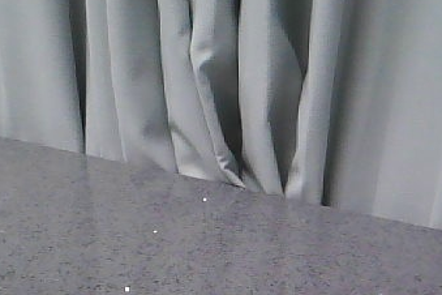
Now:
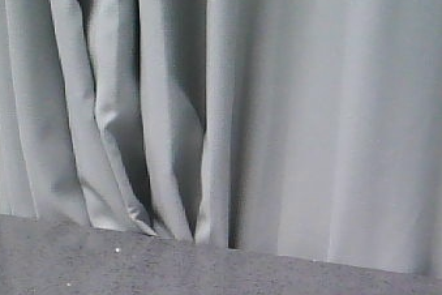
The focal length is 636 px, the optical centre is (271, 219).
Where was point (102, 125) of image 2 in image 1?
[196, 65]
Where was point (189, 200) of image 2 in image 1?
[282, 151]
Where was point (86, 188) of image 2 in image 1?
[175, 133]
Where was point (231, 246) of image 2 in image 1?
[324, 202]
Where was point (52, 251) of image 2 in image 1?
[139, 196]
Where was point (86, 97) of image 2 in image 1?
[181, 33]
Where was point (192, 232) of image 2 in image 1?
[283, 186]
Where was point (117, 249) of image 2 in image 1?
[205, 199]
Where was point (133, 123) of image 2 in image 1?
[229, 64]
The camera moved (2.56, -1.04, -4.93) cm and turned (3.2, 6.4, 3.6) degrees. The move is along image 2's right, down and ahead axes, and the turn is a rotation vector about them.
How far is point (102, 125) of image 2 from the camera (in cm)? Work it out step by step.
Same point in image 1: (196, 65)
Lens distortion: small
Corrected for the turn = (196, 65) rotated by (-3.2, -6.4, -3.6) degrees = (115, 107)
Shift in y = 107 − 125 = -18 px
Pixels from centre = 107 − 219 = -112 px
Depth = (focal length × move down − pixels from centre × move ahead) ÷ shift = (636 × (-1.04) − (-112) × (-4.93)) ÷ (-18) = (-661.44 − 552.16) ÷ (-18) = -1213.6 ÷ (-18) = 67.4 cm
